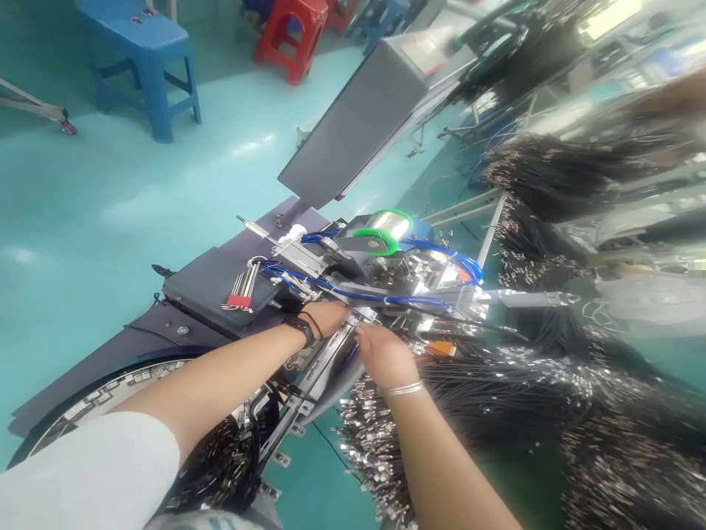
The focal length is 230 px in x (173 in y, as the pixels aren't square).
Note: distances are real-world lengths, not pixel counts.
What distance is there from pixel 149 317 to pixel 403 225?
0.63 metres

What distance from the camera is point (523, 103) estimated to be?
250.3cm

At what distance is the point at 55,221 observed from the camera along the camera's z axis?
72.9 cm

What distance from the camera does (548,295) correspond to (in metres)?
0.30

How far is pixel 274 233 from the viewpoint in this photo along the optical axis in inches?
23.92

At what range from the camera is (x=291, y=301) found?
1.849ft

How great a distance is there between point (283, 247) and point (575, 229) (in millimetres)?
1722

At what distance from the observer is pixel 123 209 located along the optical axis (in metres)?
0.89

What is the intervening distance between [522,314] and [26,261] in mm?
1970

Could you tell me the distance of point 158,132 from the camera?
3.240 ft

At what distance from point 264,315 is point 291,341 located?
0.20 meters

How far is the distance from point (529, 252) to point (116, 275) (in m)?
1.76

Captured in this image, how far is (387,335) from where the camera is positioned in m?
0.35

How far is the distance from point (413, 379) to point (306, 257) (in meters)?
0.30

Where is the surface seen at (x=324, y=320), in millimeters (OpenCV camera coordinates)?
(-49, 121, 383)

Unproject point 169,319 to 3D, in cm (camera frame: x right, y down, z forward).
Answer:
(-45.4, 18.1, 48.8)

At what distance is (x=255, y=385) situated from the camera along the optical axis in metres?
0.26

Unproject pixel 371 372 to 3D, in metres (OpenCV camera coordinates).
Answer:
(0.021, 0.192, 0.328)
